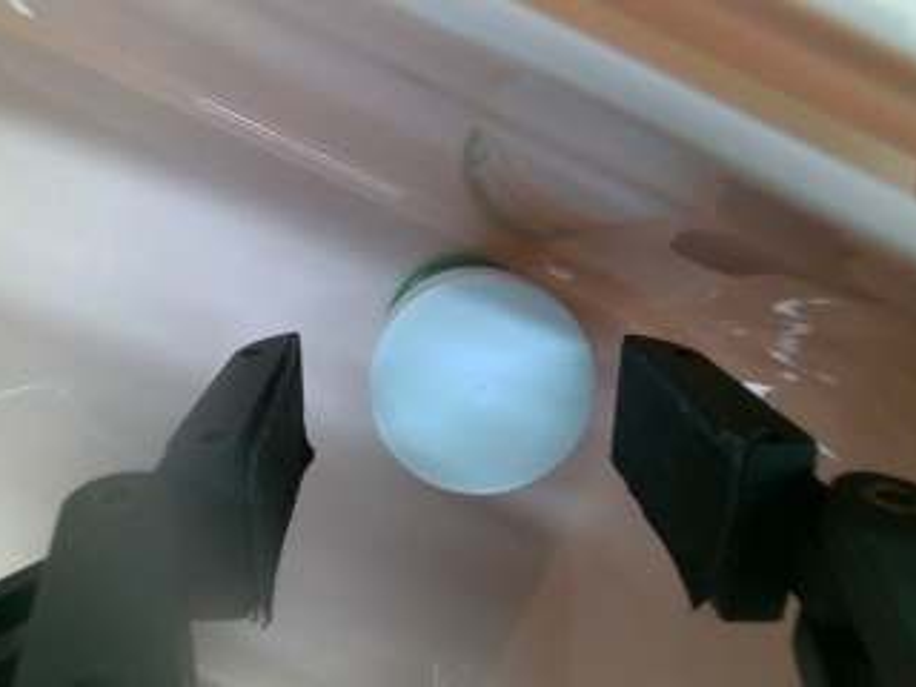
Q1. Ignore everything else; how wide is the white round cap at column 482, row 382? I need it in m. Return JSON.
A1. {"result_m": 0.040}

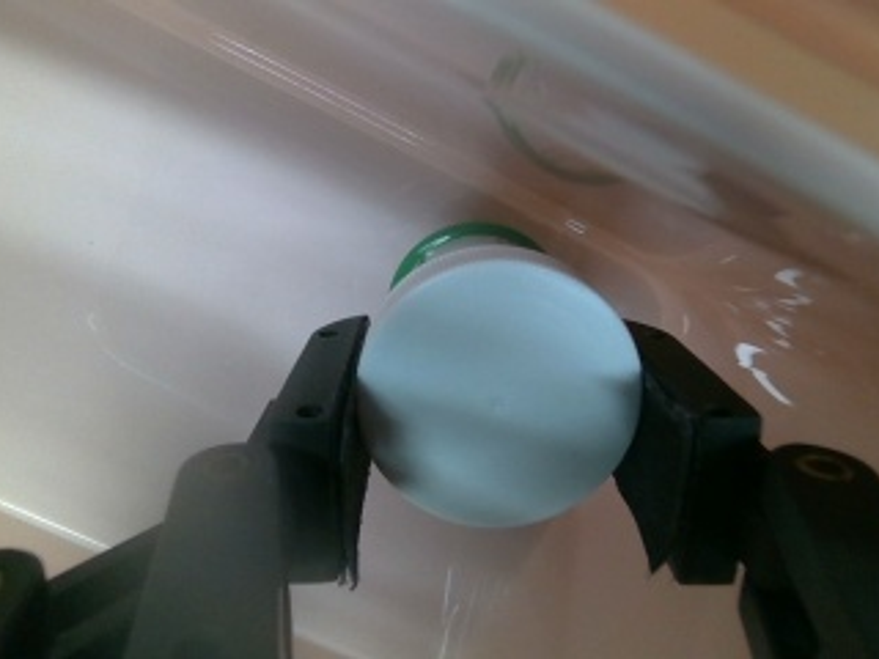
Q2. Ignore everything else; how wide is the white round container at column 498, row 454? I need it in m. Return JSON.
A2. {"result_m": 0.041}

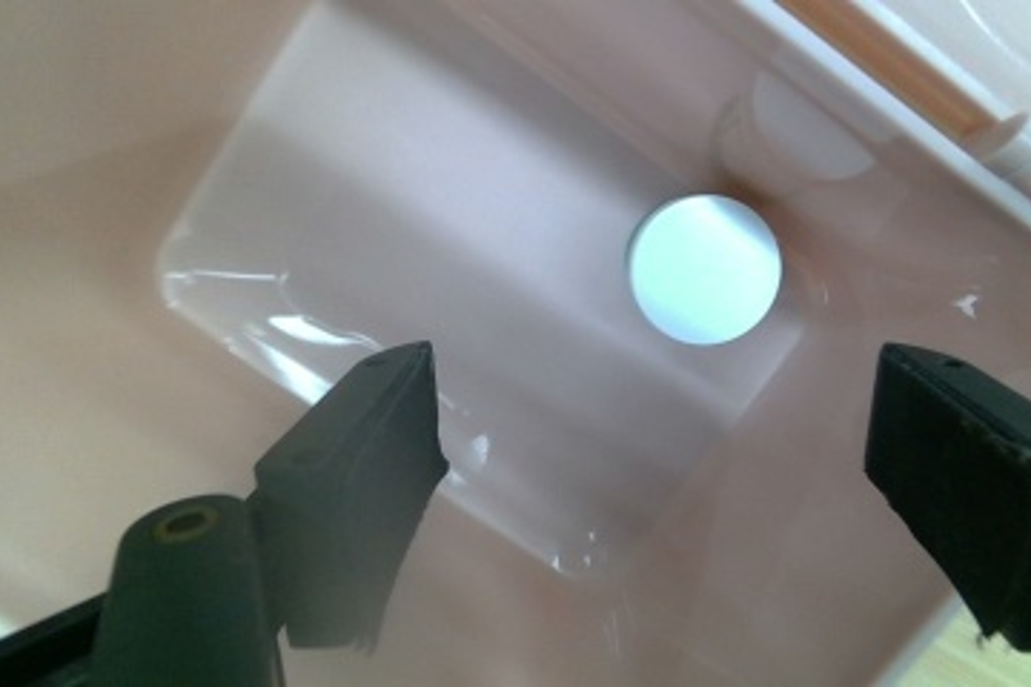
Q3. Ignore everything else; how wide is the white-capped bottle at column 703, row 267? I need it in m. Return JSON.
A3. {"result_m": 0.040}

